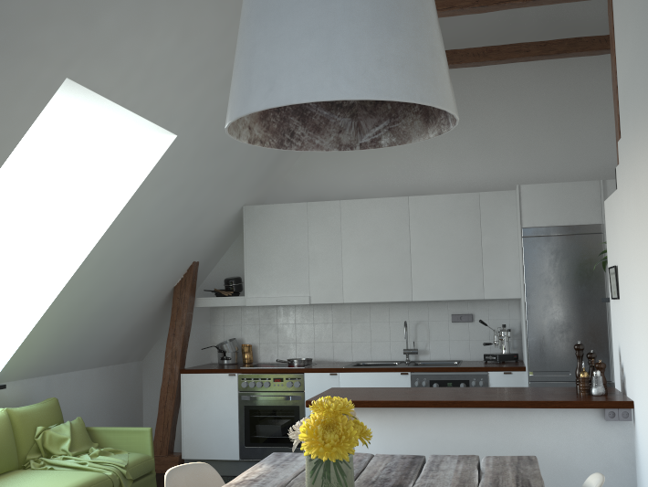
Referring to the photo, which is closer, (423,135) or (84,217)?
(423,135)

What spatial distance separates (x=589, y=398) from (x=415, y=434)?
911 mm

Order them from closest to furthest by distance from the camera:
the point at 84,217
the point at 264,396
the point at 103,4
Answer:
the point at 103,4 < the point at 84,217 < the point at 264,396

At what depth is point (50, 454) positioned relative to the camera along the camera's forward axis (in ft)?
17.7

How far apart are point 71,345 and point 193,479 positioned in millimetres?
3305

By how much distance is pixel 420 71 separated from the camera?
2.19m

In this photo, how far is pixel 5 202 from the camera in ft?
18.3

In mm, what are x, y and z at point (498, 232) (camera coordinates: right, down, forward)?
(1466, -92, 6852)

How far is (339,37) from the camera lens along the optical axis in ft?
6.99

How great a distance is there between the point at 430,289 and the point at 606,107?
2.25m

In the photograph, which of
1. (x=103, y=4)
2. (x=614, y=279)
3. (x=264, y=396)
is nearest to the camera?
(x=103, y=4)

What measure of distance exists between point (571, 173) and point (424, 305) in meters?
1.74

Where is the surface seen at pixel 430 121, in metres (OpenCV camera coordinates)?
(0.34, -0.39, 2.60)

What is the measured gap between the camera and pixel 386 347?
24.4 ft

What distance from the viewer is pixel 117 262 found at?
5.90 metres

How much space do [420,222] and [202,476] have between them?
4.09 metres

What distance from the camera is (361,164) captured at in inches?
300

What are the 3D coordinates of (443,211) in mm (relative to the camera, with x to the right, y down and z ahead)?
(1017, -273, 6960)

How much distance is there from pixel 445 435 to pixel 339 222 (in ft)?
10.2

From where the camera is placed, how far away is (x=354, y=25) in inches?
84.4

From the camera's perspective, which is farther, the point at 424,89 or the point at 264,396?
the point at 264,396

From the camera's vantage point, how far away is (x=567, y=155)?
7.23 meters

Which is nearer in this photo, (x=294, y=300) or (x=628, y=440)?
(x=628, y=440)
